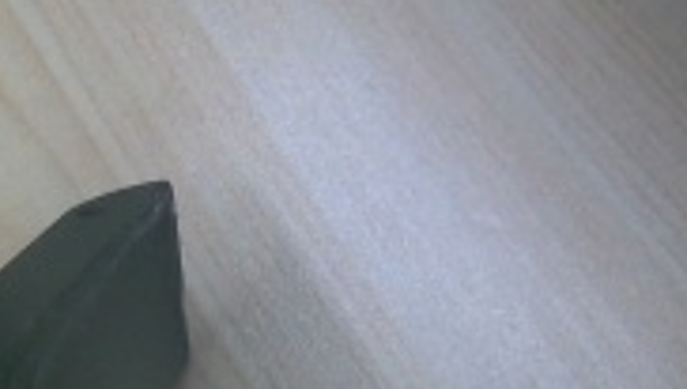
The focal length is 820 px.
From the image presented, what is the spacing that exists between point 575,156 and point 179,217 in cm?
5.6

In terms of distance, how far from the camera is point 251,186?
0.117 metres

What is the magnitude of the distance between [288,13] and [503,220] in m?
0.049

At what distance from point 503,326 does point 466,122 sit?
31 mm

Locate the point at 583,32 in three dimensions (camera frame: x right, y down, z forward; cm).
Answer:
(3.7, -2.5, 12.3)

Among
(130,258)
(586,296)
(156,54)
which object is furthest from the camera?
(156,54)

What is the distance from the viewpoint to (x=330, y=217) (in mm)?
114

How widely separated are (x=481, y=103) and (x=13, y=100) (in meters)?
0.070

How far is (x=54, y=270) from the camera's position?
0.248 feet

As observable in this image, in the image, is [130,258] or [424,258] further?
[424,258]

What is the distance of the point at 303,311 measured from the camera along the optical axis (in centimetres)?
10.8

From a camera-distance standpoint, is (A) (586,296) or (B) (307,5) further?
(B) (307,5)

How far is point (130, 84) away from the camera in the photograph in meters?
0.128

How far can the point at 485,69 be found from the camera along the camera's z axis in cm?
12.2

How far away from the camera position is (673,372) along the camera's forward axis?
0.098 metres

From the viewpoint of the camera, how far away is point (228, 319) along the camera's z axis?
108mm

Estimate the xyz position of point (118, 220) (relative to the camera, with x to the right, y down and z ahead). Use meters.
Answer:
(-0.022, 0.003, 0.084)

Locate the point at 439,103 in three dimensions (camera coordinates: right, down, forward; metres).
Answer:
(0.014, -0.013, 0.120)

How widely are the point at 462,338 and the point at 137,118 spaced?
58 millimetres

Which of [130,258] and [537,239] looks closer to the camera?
[130,258]

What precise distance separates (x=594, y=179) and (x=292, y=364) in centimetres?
4.8

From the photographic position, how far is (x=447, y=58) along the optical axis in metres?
0.124

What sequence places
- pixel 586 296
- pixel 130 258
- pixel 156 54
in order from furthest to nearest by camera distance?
pixel 156 54 > pixel 586 296 > pixel 130 258
